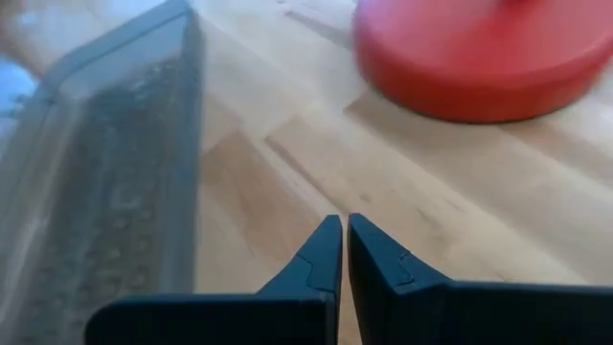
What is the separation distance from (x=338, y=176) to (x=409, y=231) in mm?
49

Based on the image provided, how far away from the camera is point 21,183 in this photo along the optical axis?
227 mm

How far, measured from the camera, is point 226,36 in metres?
0.275

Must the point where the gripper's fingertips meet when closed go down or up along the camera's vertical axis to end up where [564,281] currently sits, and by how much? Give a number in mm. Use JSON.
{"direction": "down", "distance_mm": 26}

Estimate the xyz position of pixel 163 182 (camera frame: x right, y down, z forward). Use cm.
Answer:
(-9.6, 0.6, 20.0)

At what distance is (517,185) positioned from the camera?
15.5 centimetres

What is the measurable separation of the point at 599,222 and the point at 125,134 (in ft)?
0.949

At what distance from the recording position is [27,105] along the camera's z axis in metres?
0.282

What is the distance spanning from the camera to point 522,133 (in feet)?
0.553

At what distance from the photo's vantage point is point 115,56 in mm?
296

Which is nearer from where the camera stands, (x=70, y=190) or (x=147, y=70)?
(x=70, y=190)

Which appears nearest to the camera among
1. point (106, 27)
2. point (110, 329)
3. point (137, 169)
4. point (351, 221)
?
point (110, 329)

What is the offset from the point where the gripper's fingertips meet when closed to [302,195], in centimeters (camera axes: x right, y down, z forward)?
(-1.6, -0.7, 6.6)

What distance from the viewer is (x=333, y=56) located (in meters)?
0.234

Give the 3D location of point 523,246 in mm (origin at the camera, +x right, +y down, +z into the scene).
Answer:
(96, 33, 139)

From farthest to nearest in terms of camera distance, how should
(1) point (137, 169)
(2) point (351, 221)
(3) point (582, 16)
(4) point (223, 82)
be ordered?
1. (4) point (223, 82)
2. (1) point (137, 169)
3. (3) point (582, 16)
4. (2) point (351, 221)

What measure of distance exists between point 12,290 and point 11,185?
3.51 inches

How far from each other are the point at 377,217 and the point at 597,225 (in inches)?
3.79

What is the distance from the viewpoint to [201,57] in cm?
26.4

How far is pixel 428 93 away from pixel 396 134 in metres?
0.029

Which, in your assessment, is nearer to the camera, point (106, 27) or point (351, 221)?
point (351, 221)

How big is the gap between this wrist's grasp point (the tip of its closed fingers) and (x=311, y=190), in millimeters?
69

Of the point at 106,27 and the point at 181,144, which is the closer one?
the point at 181,144

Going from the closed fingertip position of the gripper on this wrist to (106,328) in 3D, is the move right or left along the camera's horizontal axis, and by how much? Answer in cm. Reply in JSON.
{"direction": "left", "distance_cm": 3.4}

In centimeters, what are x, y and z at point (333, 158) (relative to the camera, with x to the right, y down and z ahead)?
(1.3, -0.9, 18.5)

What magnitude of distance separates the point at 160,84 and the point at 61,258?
145 mm

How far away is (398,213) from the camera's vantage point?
0.160 meters
